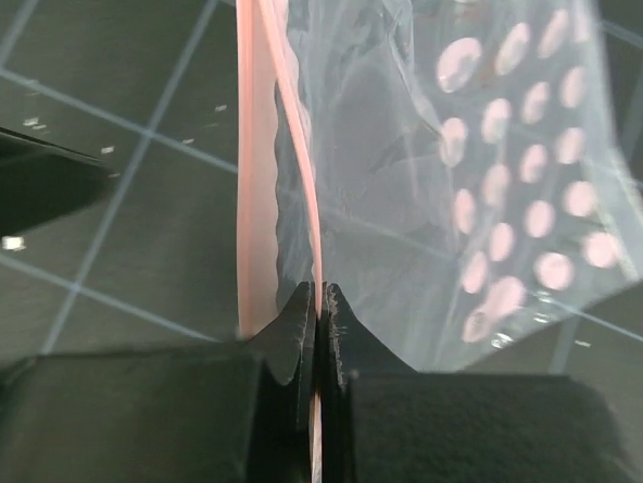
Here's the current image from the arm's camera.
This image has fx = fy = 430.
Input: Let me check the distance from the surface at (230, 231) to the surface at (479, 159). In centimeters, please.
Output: 17.8 cm.
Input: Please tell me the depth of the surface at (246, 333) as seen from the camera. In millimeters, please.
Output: 272 mm.
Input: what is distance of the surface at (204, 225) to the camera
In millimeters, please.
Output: 276 mm.
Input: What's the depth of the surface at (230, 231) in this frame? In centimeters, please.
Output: 27.7 cm.
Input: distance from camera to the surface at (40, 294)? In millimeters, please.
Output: 261 mm.
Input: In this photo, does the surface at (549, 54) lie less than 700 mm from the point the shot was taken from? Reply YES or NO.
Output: YES.
